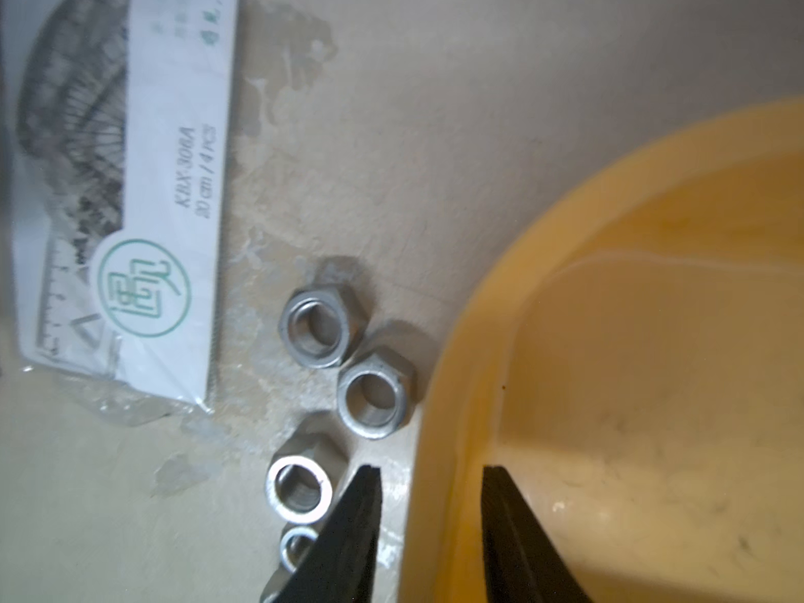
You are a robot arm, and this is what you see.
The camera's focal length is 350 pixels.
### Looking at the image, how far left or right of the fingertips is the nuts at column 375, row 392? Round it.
2cm left or so.

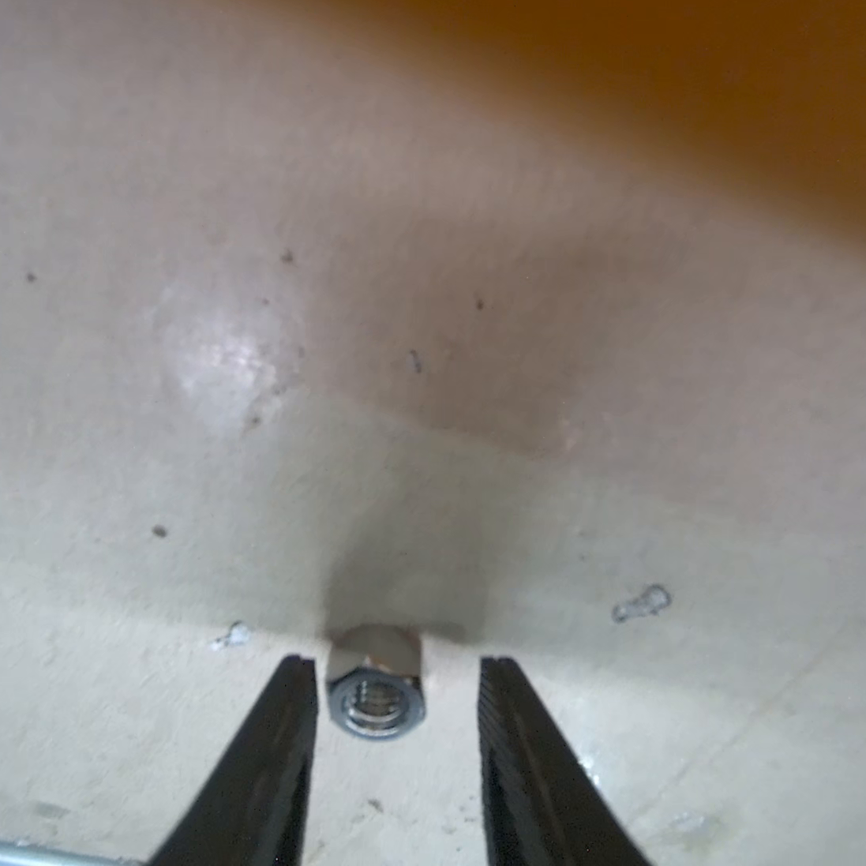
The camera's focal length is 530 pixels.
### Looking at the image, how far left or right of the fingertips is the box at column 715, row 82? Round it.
4cm right or so.

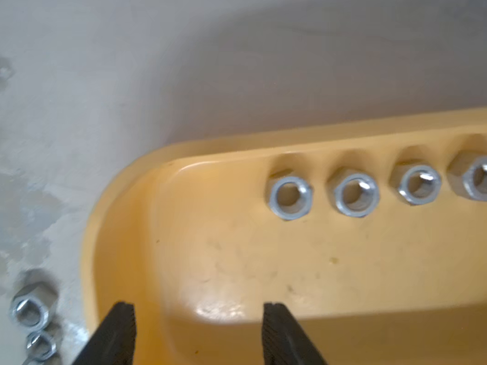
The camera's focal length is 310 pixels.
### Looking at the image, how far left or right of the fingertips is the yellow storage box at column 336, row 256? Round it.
8cm right or so.

